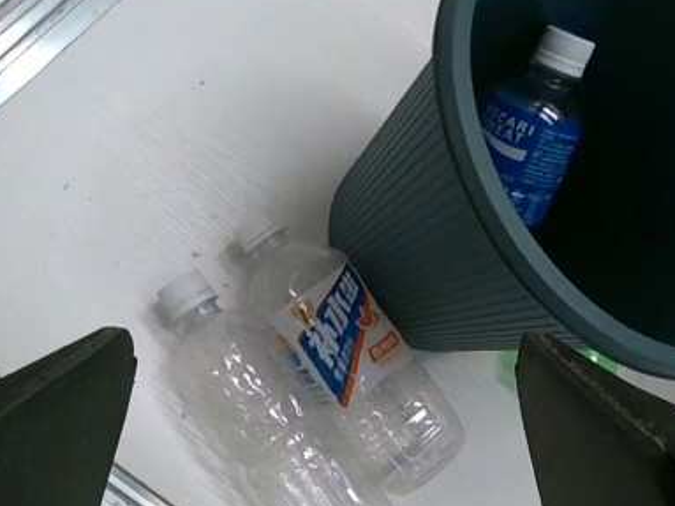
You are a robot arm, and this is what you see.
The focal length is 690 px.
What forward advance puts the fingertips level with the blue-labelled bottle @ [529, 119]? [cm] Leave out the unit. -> 23.5
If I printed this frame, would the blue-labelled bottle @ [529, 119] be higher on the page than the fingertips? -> yes
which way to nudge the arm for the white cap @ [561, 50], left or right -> right
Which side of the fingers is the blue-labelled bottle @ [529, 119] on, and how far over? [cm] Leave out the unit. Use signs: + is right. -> 10.8
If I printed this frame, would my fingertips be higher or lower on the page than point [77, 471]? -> higher
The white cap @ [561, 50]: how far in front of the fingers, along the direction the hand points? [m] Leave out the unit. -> 0.261
